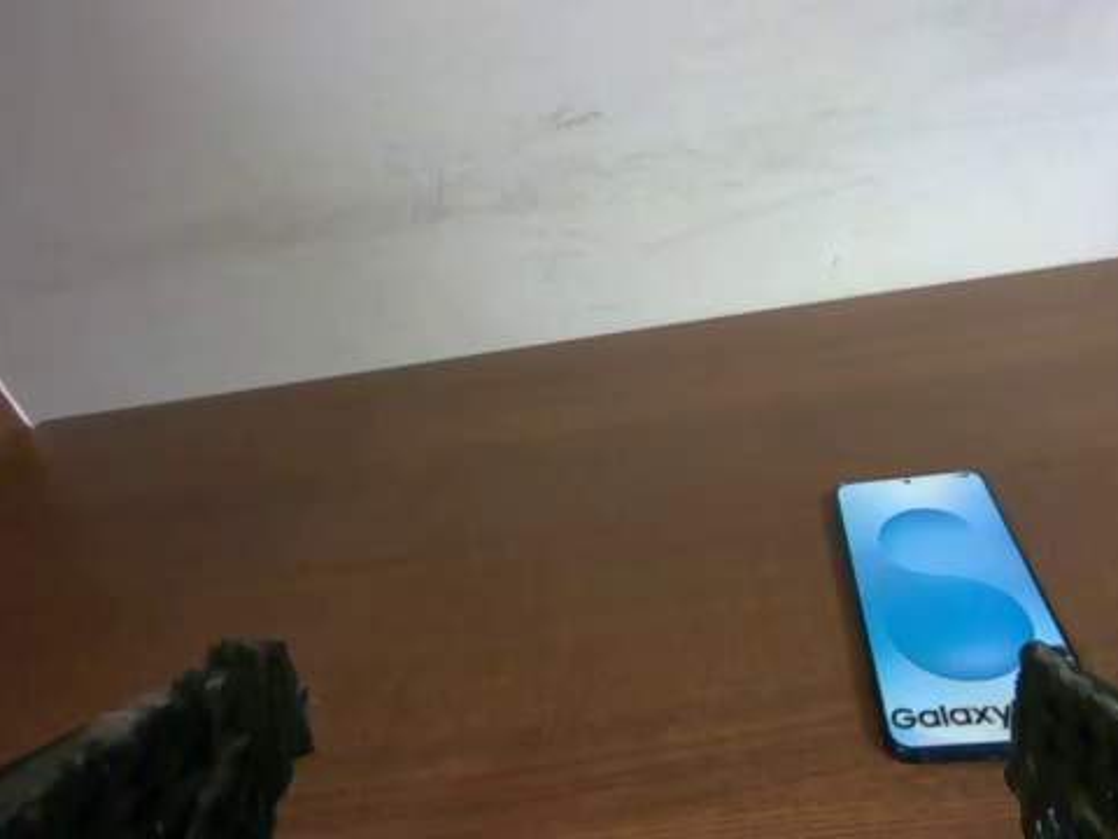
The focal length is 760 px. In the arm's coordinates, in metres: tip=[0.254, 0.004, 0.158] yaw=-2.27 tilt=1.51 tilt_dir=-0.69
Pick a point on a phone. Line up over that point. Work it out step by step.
Phone: at (956, 607)
Where the gripper would land: below the picture
Error right in the picture: about 0.095 m
Error up in the picture: about 0.167 m
Picture right, in the arm's axes = (cos(yaw), sin(yaw)) = (cos(-2.27), sin(-2.27)) = (-0.644, -0.765)
Picture up, in the arm's axes = (-sin(yaw), cos(yaw)) = (0.765, -0.644)
Move = error right * picture right + error up * picture up = 0.095 * (-0.644, -0.765) + 0.167 * (0.765, -0.644) = (0.067, -0.180) m
Goal = tip + move = (0.254, 0.004) + (0.067, -0.180) = (0.321, -0.176) m
Length of the move = sqrt(0.067^2 + (-0.180)^2) = 0.192 m
Lined up already (within 0.02 m)? 0.192 >= 0.02, so no
